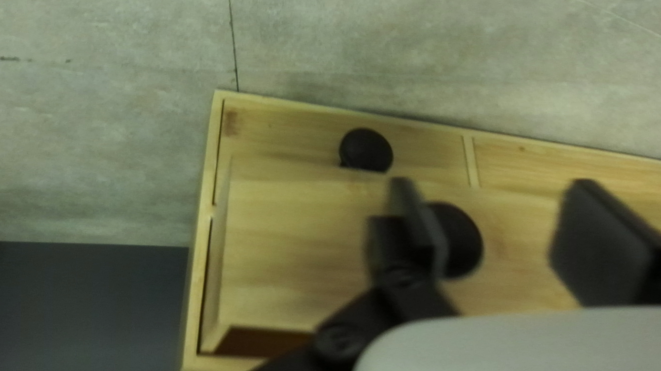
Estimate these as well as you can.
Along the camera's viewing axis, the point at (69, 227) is 497 mm out.
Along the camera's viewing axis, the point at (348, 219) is 210 mm out.
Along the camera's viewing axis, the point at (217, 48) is 270 mm out.
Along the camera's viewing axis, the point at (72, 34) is 259 mm out.
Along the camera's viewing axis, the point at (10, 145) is 355 mm out.
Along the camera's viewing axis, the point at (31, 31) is 256 mm out.
